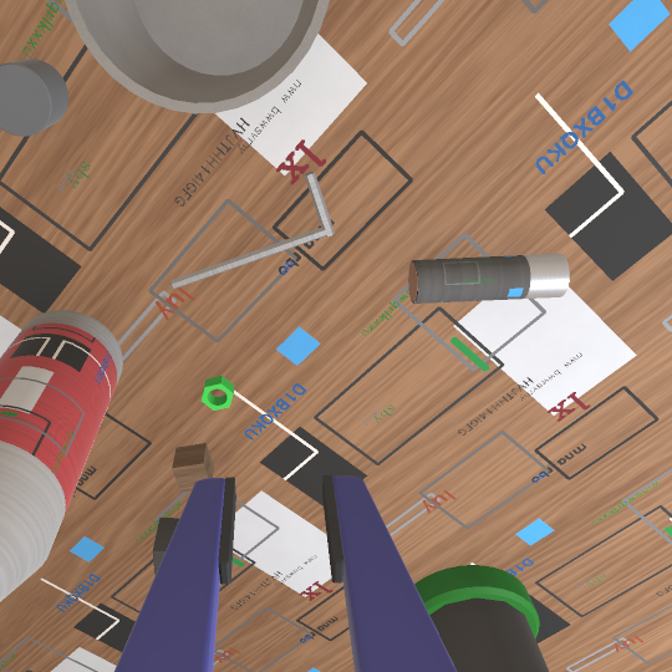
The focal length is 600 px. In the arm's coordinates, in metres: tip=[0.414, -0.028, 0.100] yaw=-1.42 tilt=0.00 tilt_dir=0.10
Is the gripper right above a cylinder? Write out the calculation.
Cylinder: at (25, 96)
Spot straight below the gripper: (272, 226)
Gap right in the image ≈ -0.097 m
Gap up in the image ≈ 0.064 m
Image right, in the arm's axes = (cos(yaw), sin(yaw)) = (cos(-1.42), sin(-1.42)) = (0.150, -0.989)
Image up, in the arm's axes = (-sin(yaw), cos(yaw)) = (0.989, 0.150)
Move = gap right * image right + gap up * image up = -0.097 * (0.150, -0.989) + 0.064 * (0.989, 0.150) = (0.049, 0.106) m
New position = tip + move = (0.414, -0.028) + (0.049, 0.106) = (0.463, 0.078) m
Distance to move = sqrt(0.049^2 + 0.106^2) = 0.117 m
Lined up (within 0.02 m)? 0.117 >= 0.02, so no
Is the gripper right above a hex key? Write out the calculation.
Hex key: at (274, 248)
Spot straight below the gripper: (272, 226)
Gap right in the image ≈ 0.001 m
Gap up in the image ≈ -0.009 m
Image right, in the arm's axes = (cos(yaw), sin(yaw)) = (cos(-1.42), sin(-1.42)) = (0.150, -0.989)
Image up, in the arm's axes = (-sin(yaw), cos(yaw)) = (0.989, 0.150)
Move = gap right * image right + gap up * image up = 0.001 * (0.150, -0.989) + (-0.009) * (0.989, 0.150) = (-0.009, -0.002) m
New position = tip + move = (0.414, -0.028) + (-0.009, -0.002) = (0.405, -0.030) m
Distance to move = sqrt((-0.009)^2 + (-0.002)^2) = 0.009 m
Lined up (within 0.02 m)? 0.009 < 0.02, so yes
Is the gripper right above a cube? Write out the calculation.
Cube: at (192, 466)
Spot straight below the gripper: (272, 226)
Gap right in the image ≈ -0.047 m
Gap up in the image ≈ -0.132 m
Image right, in the arm's axes = (cos(yaw), sin(yaw)) = (cos(-1.42), sin(-1.42)) = (0.150, -0.989)
Image up, in the arm's axes = (-sin(yaw), cos(yaw)) = (0.989, 0.150)
Move = gap right * image right + gap up * image up = -0.047 * (0.150, -0.989) + (-0.132) * (0.989, 0.150) = (-0.138, 0.027) m
New position = tip + move = (0.414, -0.028) + (-0.138, 0.027) = (0.276, -0.001) m
Distance to move = sqrt((-0.138)^2 + 0.027^2) = 0.141 m
Lined up (within 0.02 m)? 0.141 >= 0.02, so no
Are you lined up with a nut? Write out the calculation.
Nut: at (218, 385)
Spot straight below the gripper: (272, 226)
Gap right in the image ≈ -0.031 m
Gap up in the image ≈ -0.085 m
Image right, in the arm's axes = (cos(yaw), sin(yaw)) = (cos(-1.42), sin(-1.42)) = (0.150, -0.989)
Image up, in the arm's axes = (-sin(yaw), cos(yaw)) = (0.989, 0.150)
Move = gap right * image right + gap up * image up = -0.031 * (0.150, -0.989) + (-0.085) * (0.989, 0.150) = (-0.089, 0.018) m
New position = tip + move = (0.414, -0.028) + (-0.089, 0.018) = (0.325, -0.010) m
Distance to move = sqrt((-0.089)^2 + 0.018^2) = 0.091 m
Lined up (within 0.02 m)? 0.091 >= 0.02, so no
